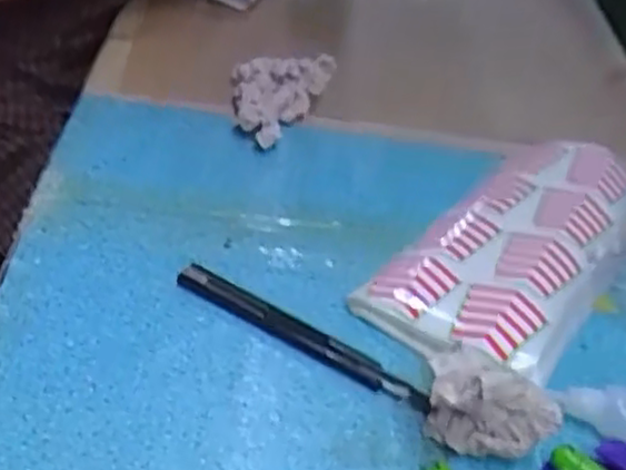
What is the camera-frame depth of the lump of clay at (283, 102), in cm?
54.5
